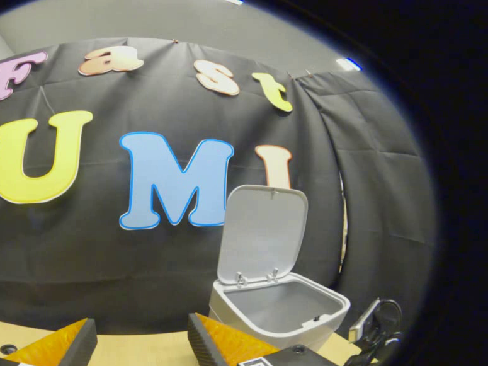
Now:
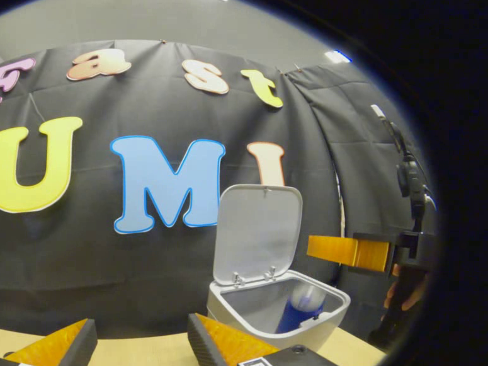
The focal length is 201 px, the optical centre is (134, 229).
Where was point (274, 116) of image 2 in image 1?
[284, 120]
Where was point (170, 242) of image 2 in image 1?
[174, 240]
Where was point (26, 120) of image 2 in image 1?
[35, 112]
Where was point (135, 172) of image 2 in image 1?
[143, 168]
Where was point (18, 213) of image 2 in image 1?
[23, 204]
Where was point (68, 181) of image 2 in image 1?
[76, 174]
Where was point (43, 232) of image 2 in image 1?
[47, 224]
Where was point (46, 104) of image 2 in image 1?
[56, 98]
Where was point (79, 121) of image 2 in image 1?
[89, 115]
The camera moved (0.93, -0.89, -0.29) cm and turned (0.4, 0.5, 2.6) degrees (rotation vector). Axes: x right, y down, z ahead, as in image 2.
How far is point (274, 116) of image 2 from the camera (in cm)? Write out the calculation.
In image 1: (284, 120)
Lens distortion: too large to triangulate
Depth by eye ≈ 62.0 cm
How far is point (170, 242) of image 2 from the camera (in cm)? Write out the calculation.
In image 1: (174, 240)
Lens distortion: small
Corrected for the turn = (174, 240) rotated by (-0.4, -0.5, -2.6) degrees = (173, 240)
Disparity in x = 173 - 170 = 3 px, too small to triangulate
Depth by eye ≈ 62.7 cm
